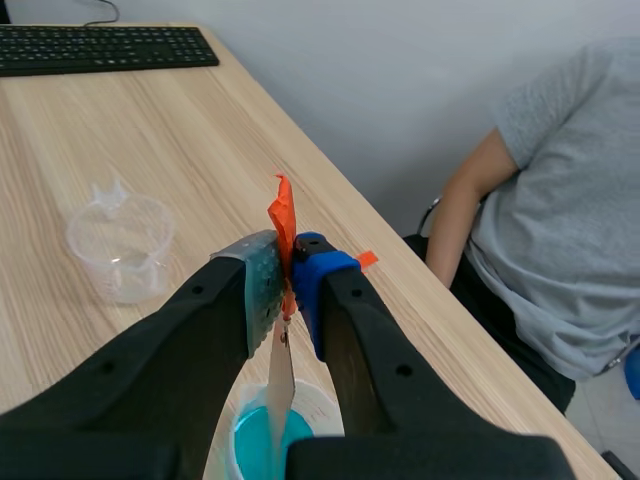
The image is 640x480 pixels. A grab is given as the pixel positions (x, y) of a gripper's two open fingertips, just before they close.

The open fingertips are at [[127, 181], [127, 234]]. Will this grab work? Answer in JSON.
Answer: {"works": true}

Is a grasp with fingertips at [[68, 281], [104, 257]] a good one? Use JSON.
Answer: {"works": true}

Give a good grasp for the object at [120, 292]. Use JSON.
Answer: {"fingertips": [[70, 279], [101, 254]]}

